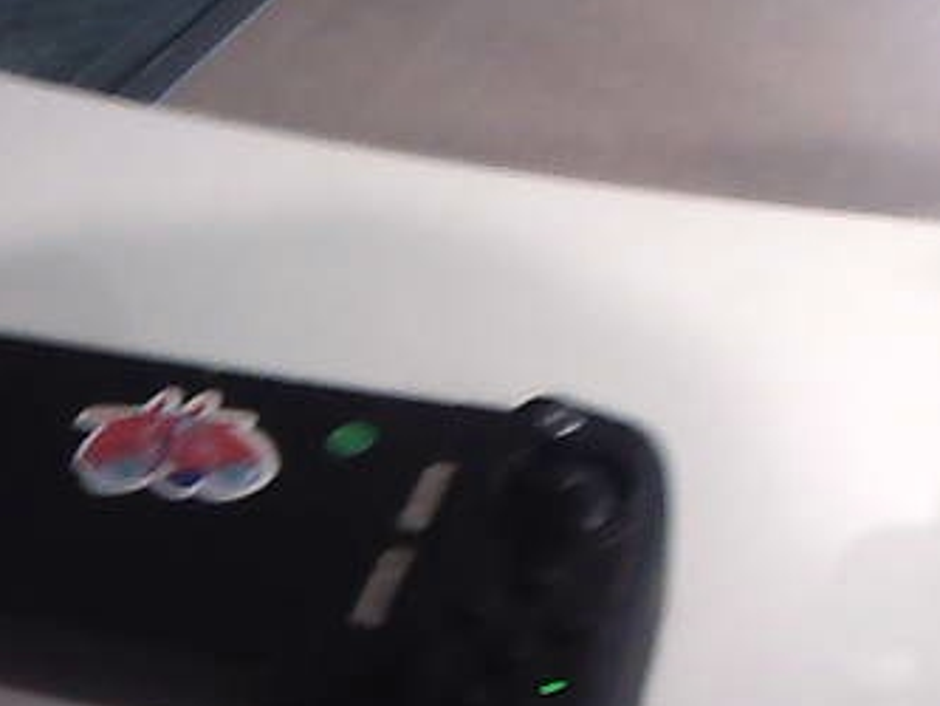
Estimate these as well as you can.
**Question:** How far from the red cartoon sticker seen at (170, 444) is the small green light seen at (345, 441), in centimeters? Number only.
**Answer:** 3.8

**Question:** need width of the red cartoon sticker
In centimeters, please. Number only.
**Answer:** 4.2

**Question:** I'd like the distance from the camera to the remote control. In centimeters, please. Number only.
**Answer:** 24.4

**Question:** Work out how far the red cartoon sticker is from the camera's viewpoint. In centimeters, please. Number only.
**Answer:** 27.8

